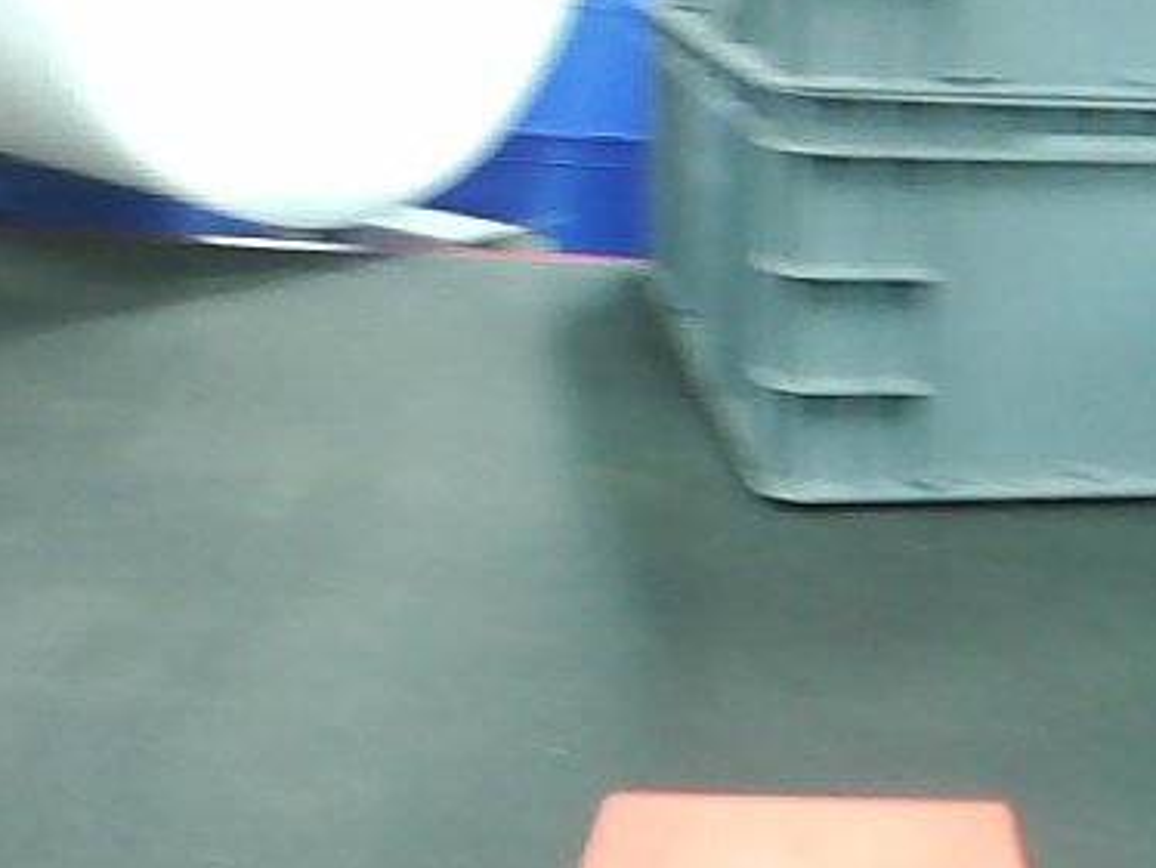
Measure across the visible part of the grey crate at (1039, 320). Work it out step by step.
Real size ≈ 22.2 cm
Edges: (1019, 495), (1066, 96)
Apparent size = sqrt((1066 - 1019)^2 + (495 - 96)^2) = 402 px
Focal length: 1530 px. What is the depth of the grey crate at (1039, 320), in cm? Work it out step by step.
Distance = focal length * real size / apparent size = 1530 * 22.2 / 402 = 84.5 cm
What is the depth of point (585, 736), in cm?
63.8
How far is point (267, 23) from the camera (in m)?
1.154
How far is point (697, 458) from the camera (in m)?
0.947
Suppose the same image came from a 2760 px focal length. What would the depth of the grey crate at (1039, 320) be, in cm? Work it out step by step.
Distance = focal length * real size / apparent size = 2760 * 22.2 / 402 = 152.4 cm
